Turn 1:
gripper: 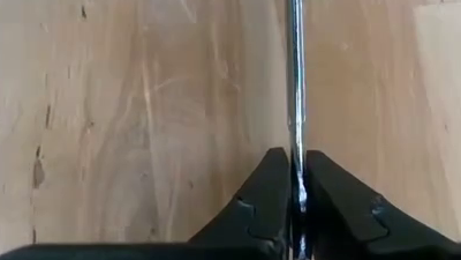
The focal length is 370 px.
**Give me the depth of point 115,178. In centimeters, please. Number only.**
10.4

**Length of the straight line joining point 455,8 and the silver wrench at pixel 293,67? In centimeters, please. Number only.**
6.3

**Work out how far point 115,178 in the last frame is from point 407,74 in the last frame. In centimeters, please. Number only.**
9.3

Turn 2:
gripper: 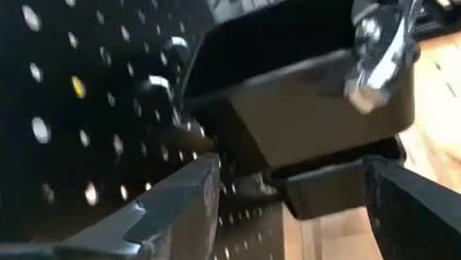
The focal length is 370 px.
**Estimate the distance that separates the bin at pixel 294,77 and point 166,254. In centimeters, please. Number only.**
10.8

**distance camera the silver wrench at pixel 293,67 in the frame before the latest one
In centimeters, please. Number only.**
11.2

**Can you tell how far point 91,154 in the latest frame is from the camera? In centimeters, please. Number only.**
13.8

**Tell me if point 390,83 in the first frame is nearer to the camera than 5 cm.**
no

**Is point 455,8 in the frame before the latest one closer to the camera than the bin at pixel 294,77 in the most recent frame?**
yes

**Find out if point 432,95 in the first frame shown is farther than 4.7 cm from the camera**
yes

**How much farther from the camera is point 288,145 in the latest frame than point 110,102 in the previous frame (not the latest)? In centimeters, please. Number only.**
7.2

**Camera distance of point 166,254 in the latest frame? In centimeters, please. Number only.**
6.4

